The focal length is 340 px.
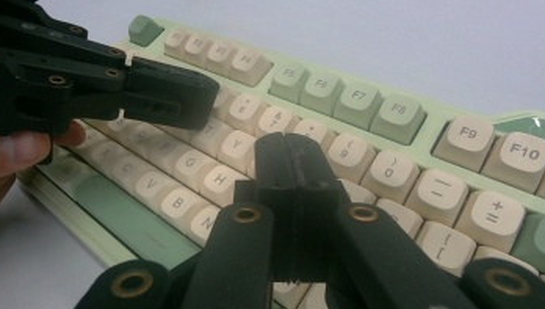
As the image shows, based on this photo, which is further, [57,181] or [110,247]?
[57,181]

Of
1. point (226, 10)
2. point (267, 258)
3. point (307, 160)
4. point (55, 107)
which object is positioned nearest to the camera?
point (267, 258)

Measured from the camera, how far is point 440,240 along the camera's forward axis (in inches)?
4.69

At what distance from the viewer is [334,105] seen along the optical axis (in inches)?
6.42

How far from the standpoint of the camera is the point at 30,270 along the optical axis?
6.78 inches

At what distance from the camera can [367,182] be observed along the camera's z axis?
0.453ft

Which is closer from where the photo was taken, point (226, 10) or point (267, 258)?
point (267, 258)

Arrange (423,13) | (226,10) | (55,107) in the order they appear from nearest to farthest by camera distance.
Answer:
(55,107)
(423,13)
(226,10)

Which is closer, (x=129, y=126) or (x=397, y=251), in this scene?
(x=397, y=251)

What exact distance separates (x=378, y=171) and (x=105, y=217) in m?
0.124

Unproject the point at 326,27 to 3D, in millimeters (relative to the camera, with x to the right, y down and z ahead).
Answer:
(40, -93, 255)

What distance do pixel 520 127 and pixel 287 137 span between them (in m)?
0.100

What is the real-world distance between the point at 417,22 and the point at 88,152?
0.742 ft

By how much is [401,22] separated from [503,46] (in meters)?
0.064

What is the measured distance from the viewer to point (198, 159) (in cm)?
16.1

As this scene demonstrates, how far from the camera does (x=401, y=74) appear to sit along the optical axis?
8.44 inches

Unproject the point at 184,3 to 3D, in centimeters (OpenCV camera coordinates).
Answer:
(-8.2, -13.8, 31.3)

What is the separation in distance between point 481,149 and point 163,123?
0.130 metres

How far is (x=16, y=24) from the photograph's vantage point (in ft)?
0.439

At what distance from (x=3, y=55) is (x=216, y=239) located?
0.104 meters

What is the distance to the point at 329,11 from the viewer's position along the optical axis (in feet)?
0.874

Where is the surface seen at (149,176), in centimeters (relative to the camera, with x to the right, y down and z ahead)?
(-5.9, 1.1, 16.0)

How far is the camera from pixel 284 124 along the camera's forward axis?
0.520ft
